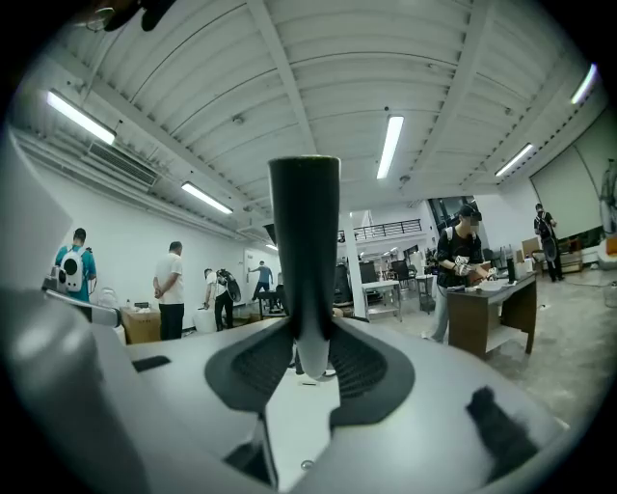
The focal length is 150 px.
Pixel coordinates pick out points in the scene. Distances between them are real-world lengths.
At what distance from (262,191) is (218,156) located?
3.981 feet

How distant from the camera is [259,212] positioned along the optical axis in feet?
11.580

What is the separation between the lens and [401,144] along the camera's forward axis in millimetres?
1872

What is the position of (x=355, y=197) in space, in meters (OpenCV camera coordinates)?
(1.111, -1.245, 3.465)

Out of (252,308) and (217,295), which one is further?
(252,308)

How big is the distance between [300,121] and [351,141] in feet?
2.959

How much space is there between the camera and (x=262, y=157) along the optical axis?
6.745 feet

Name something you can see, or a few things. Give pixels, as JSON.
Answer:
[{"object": "black handle", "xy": [303, 241]}]

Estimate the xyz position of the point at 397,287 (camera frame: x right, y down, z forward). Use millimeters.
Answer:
(1769, 819, 2666)

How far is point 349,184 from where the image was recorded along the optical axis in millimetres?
3023

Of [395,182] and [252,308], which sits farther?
[252,308]

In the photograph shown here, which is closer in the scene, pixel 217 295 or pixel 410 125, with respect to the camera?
pixel 410 125

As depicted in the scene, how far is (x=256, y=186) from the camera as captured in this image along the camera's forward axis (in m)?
2.765

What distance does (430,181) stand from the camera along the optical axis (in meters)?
2.822

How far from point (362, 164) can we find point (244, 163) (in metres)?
2.087

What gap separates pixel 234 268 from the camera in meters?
4.593

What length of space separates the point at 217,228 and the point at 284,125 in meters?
3.178

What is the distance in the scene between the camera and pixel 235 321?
319.9cm
